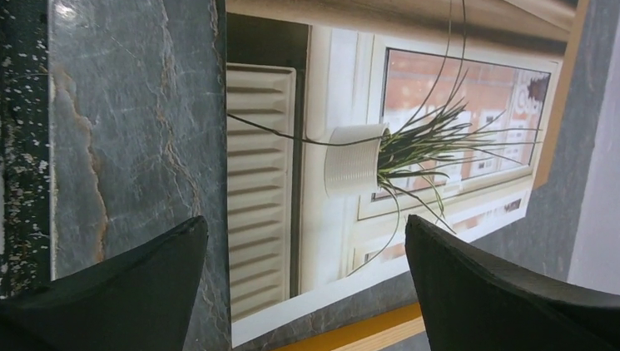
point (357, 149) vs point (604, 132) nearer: Point (357, 149)
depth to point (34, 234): 5.5 in
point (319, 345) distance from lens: 9.3 in
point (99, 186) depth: 5.9 in
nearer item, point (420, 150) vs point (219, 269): Point (219, 269)
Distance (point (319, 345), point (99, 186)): 6.6 in
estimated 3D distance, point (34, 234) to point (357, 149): 6.6 in
